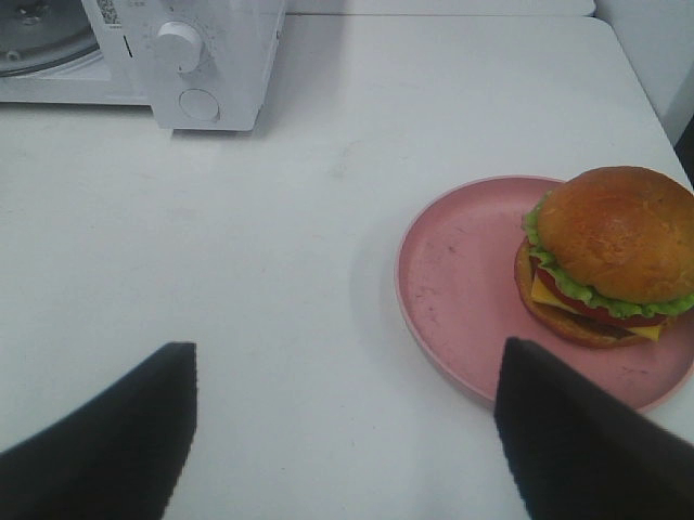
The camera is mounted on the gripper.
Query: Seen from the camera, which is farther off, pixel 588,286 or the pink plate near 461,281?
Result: the pink plate near 461,281
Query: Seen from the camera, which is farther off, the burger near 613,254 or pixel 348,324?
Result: pixel 348,324
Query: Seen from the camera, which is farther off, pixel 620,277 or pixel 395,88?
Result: pixel 395,88
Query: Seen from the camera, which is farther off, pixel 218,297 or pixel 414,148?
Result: pixel 414,148
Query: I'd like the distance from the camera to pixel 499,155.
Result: 51.5 cm
